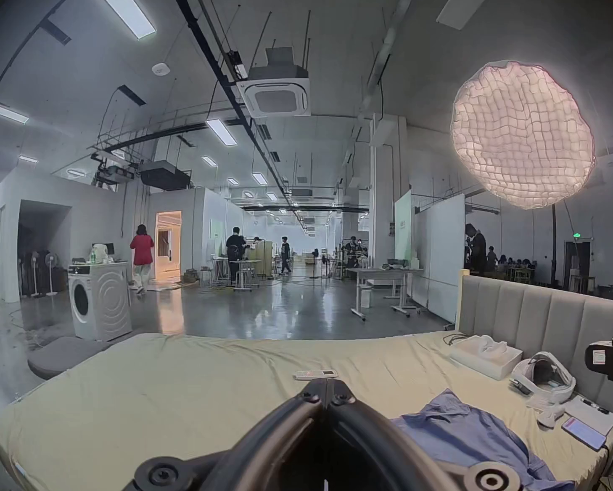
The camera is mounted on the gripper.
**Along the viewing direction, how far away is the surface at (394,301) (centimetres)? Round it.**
Its depth is about 453 cm.

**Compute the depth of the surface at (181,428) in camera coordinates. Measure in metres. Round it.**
Somewhere near 0.45 m.

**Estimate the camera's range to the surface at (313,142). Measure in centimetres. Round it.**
Somewhere near 786 cm.

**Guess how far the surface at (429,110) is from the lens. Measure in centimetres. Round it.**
Depth: 540 cm.

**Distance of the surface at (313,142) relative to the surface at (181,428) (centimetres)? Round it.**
It comes to 844 cm.

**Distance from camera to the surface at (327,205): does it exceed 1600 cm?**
No.

